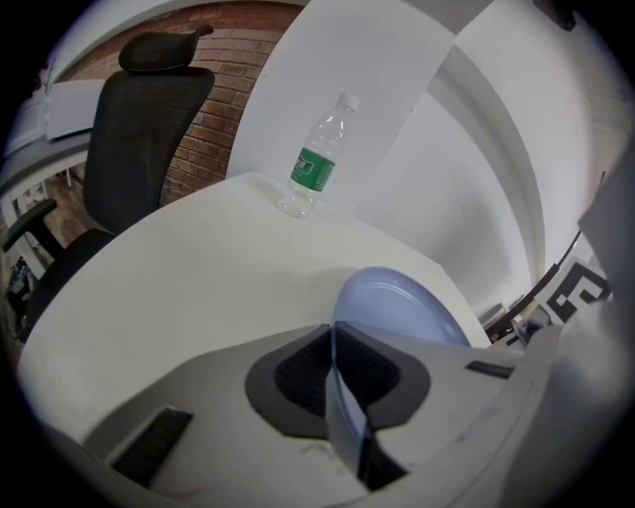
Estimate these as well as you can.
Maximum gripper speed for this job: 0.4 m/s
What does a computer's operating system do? It manages the computer's hardware and lets other programs run on it.
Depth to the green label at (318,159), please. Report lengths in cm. 21.8
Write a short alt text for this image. Fisheye view of a gripper holding a blue plate-like object at a white table, with a plastic bottle behind it.
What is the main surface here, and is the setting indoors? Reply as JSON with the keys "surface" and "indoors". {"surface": "white table", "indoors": true}
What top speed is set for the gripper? 0.4 m/s
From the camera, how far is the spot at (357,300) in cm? 15.9
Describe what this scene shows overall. A gripper with dark pads is holding the edge of a blue plate-like object at a white table. A clear plastic bottle with a green label stands further back on the table. Behind it are a black office chair, a brick wall and white panels.
